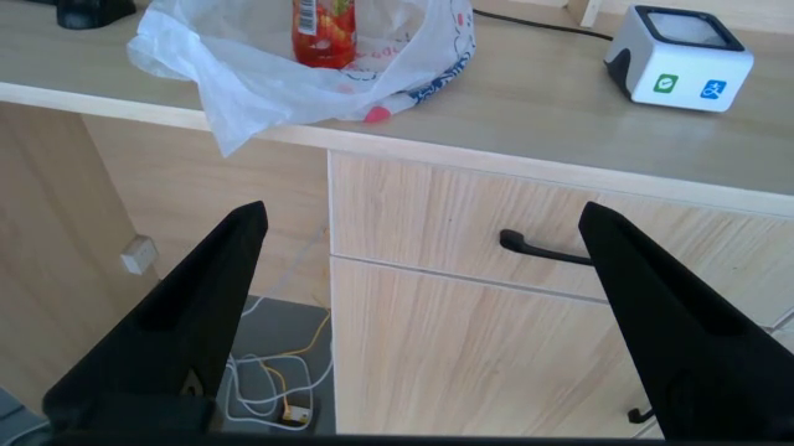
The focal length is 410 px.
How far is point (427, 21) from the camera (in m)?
0.336
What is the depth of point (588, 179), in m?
0.313
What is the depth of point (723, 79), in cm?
38.4
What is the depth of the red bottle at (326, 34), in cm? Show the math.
True span ≈ 5.7 cm
Opposite edges: (292, 34), (352, 34)
Span in pixels = 352 - 292 = 60 px
Distance from the camera = focal length × true span / span in pixels = 410 × 5.7 / 60 = 39.0 cm
